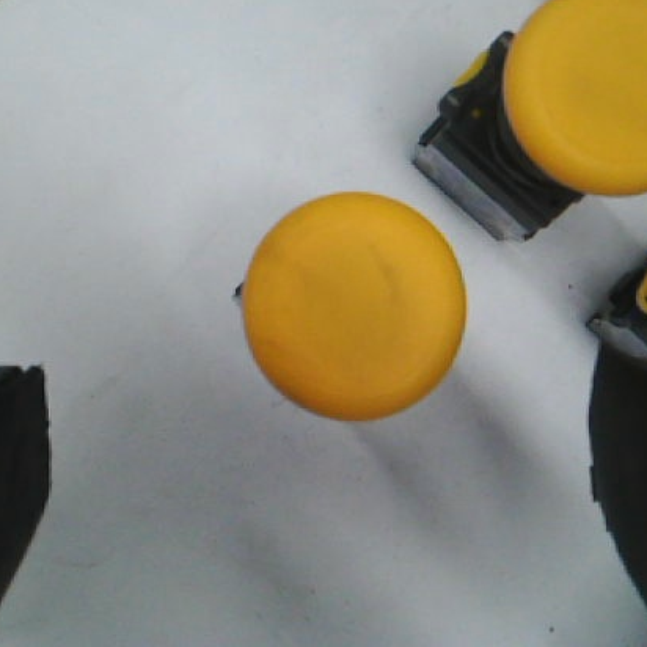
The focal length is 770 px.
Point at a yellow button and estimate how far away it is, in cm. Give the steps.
Location: (357, 305)
Endpoints: (274, 226), (435, 387)
Span in the image = sqrt((435 - 274)^2 + (387 - 226)^2) = 228 px
True span ≈ 3.8 cm
Depth = focal length * true span / span in the image = 770 * 3.8 / 228 = 12.8 cm
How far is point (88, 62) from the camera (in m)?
0.203
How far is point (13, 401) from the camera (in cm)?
9.0
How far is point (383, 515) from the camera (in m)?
0.198
